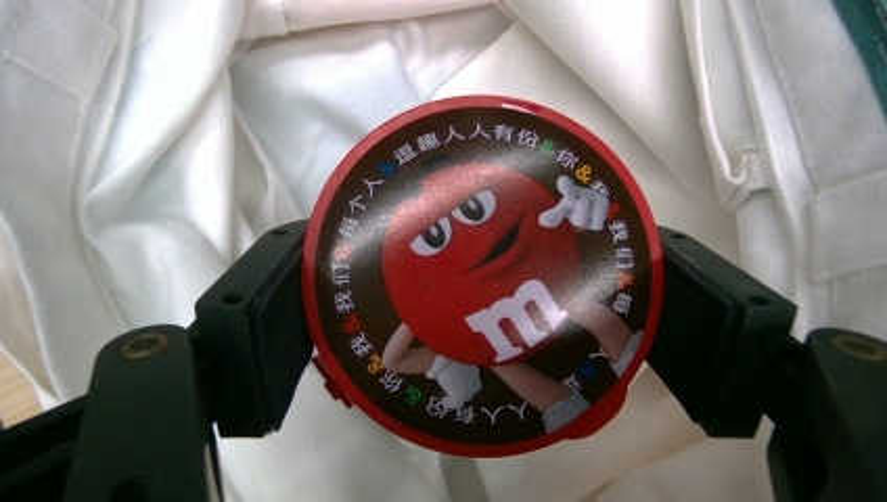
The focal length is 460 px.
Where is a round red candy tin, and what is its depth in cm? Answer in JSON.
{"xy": [482, 262], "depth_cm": 8.4}
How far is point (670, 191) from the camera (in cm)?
18.6
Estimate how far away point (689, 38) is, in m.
0.154
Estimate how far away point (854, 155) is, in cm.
11.1
